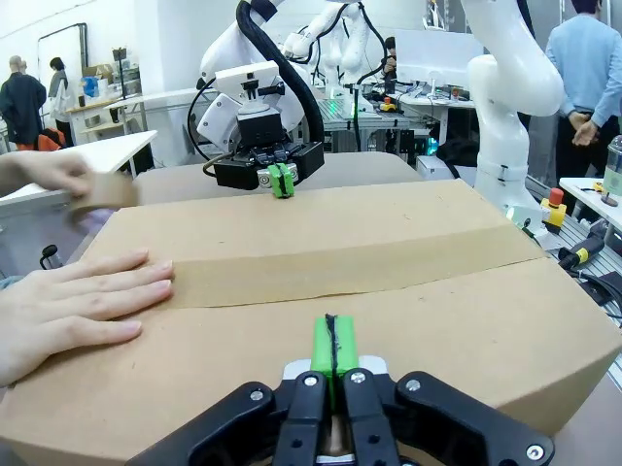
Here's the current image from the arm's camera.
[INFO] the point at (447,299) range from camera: 190 millimetres
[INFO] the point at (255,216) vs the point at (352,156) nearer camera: the point at (255,216)
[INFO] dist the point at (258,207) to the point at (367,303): 151 millimetres
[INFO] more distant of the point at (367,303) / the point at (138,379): the point at (367,303)
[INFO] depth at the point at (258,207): 305 millimetres
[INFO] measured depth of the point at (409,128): 2122 millimetres
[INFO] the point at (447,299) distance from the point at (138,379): 171 millimetres
